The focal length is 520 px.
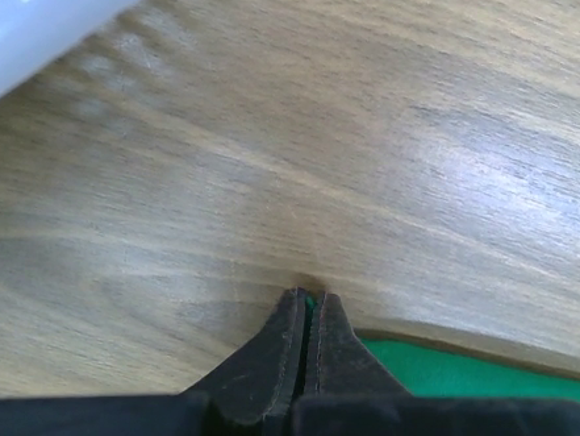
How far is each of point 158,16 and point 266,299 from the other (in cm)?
8.1

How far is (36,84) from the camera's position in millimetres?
142

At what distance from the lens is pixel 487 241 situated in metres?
0.15

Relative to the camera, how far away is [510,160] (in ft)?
0.47

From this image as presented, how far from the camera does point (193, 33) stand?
138mm

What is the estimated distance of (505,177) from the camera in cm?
14.3

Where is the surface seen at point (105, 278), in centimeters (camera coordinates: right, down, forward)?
(-5.3, 1.8, 15.2)

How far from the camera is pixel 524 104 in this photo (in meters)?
0.14

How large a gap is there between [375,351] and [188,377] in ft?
0.19

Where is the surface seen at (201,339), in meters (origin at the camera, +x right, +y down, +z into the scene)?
(-0.026, 0.036, 0.155)

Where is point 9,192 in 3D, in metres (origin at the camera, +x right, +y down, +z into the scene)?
(-0.076, -0.007, 0.148)

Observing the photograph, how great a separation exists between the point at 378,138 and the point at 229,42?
0.153 ft

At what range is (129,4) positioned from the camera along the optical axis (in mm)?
137

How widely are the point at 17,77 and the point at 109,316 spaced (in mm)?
69

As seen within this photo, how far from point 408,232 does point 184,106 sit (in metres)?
0.07

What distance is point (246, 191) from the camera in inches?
5.74

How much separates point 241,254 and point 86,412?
0.12 m

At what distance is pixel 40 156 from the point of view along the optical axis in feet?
0.48
